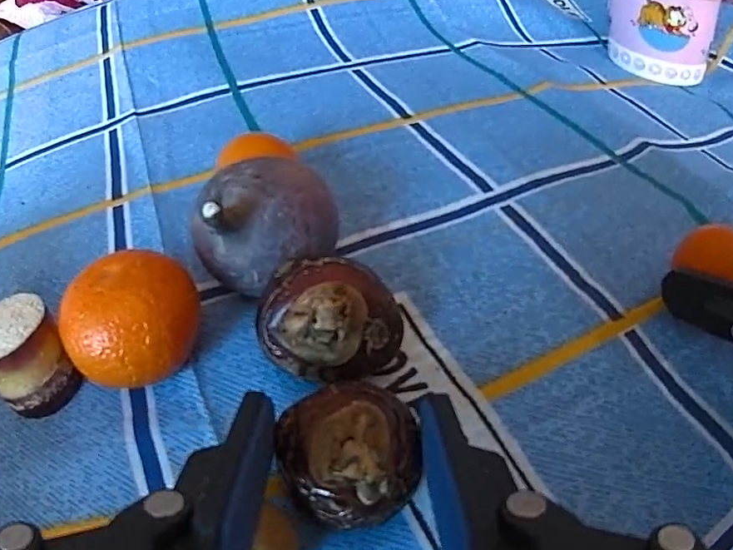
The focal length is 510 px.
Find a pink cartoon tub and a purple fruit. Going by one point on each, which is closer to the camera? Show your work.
Pink cartoon tub: at (663, 9), depth: about 26.9 cm
Purple fruit: at (261, 212), depth: about 14.9 cm
Comparison: 14.9 < 26.9
Answer: purple fruit
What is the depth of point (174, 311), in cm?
14.2
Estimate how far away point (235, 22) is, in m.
0.328
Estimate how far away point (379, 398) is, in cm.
12.2
